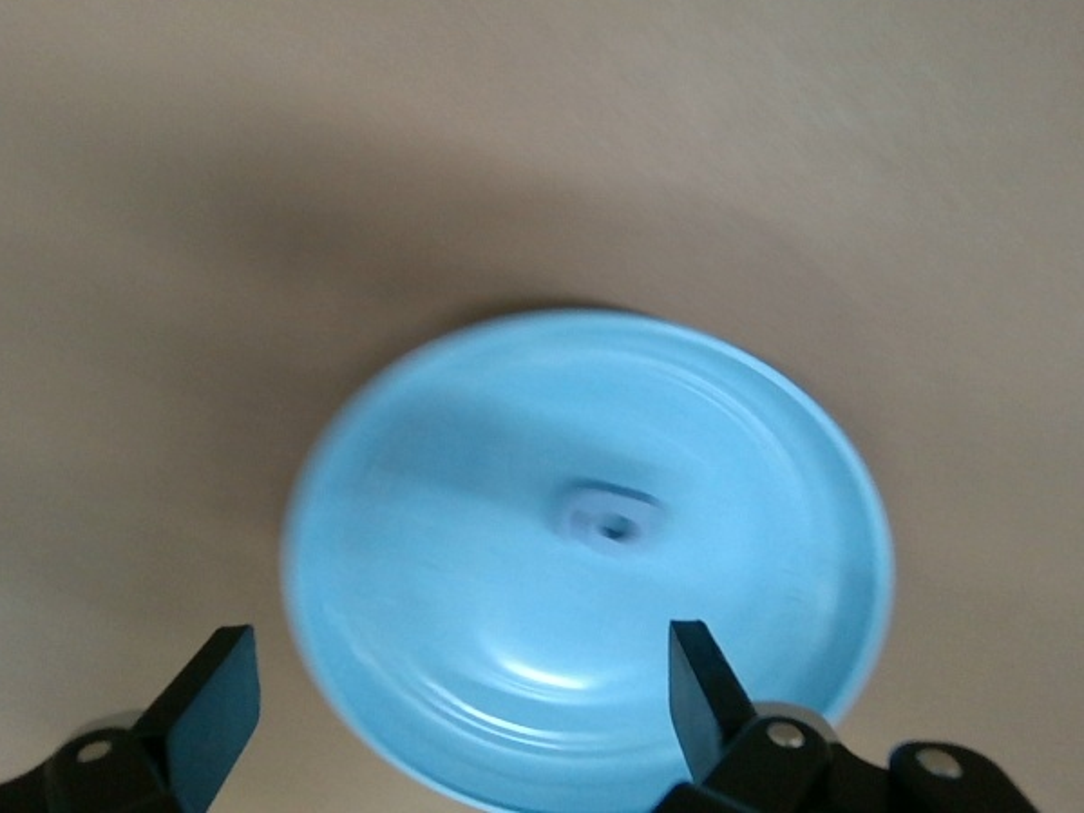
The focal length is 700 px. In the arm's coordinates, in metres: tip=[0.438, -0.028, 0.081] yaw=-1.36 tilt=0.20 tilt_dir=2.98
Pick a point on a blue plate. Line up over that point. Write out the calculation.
Blue plate: pixel (554, 486)
Where the gripper would land: (493, 481)
Gap right in the picture: about 0.021 m
Gap up in the picture: about -0.001 m
Picture right, in the arm's axes = (cos(yaw), sin(yaw)) = (cos(-1.36), sin(-1.36)) = (0.209, -0.978)
Picture up, in the arm's axes = (-sin(yaw), cos(yaw)) = (0.978, 0.209)
Move = gap right * picture right + gap up * picture up = 0.021 * (0.209, -0.978) + (-0.001) * (0.978, 0.209) = (0.003, -0.021) m
Target = tip + move = (0.438, -0.028) + (0.003, -0.021) = (0.441, -0.049) m
Distance to move = sqrt(0.003^2 + (-0.021)^2) = 0.021 m
Lined up already (within 0.02 m)? 0.021 >= 0.02, so no
